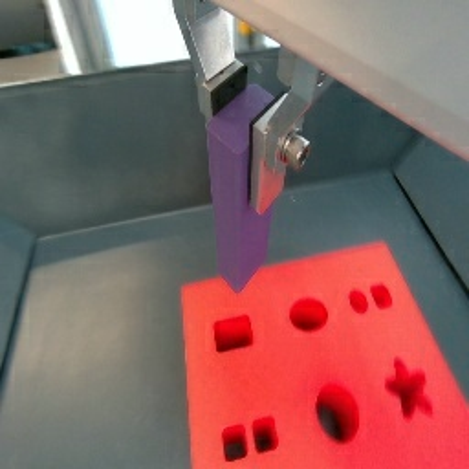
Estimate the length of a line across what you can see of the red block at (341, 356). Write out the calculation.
True size ≈ 23.1 cm
Edge pixels: (185, 356), (442, 356)
Apparent size = 442 − 185 = 257 px
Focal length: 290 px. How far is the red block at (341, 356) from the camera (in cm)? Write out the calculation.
Distance from the camera = focal length × true size ÷ apparent size = 290 × 23.1 ÷ 257 = 26.1 cm
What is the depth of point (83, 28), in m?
0.338
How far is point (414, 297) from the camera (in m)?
0.340
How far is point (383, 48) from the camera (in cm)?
6.3
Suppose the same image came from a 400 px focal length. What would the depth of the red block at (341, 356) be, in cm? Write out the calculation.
Distance from the camera = focal length × true size ÷ apparent size = 400 × 23.1 ÷ 257 = 36.0 cm
